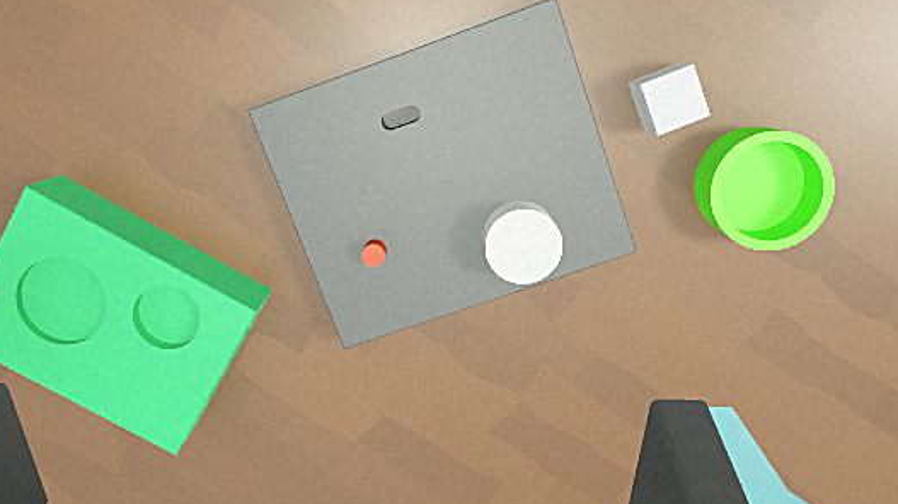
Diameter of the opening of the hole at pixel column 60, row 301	3.0 cm
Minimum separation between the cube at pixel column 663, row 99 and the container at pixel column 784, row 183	1.3 cm
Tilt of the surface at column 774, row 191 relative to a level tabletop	0°
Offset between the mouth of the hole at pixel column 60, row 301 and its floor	0.4 cm
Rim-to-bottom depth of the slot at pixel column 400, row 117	0.9 cm
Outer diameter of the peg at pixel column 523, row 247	2.5 cm
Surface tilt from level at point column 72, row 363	0°
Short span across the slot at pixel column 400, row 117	0.6 cm
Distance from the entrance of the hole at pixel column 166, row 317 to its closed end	0.5 cm
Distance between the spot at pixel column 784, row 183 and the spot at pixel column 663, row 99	5.6 cm
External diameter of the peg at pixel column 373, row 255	0.8 cm
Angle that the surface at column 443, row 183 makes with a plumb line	90°
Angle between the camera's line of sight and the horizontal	74°
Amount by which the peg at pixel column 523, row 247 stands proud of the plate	1.4 cm
